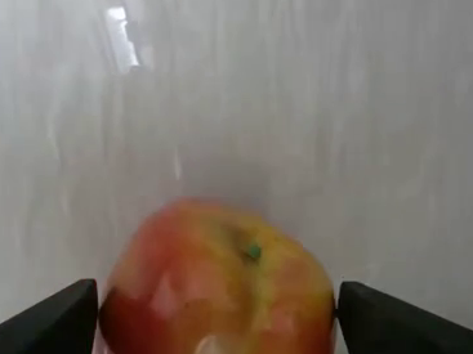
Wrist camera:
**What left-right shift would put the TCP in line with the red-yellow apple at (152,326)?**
Left by 1.7 centimetres.

